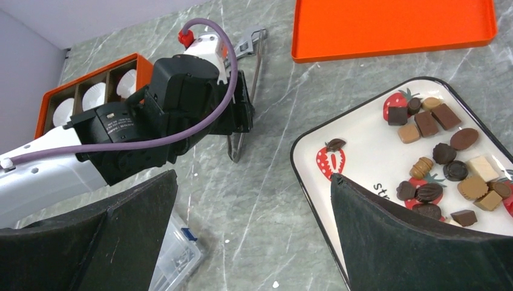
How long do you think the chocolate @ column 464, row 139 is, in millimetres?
About 36 mm.
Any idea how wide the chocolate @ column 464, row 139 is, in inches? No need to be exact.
About 1 in.
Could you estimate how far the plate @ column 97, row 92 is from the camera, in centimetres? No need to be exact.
About 65 cm.
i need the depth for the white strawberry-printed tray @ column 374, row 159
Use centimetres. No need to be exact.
About 41 cm.
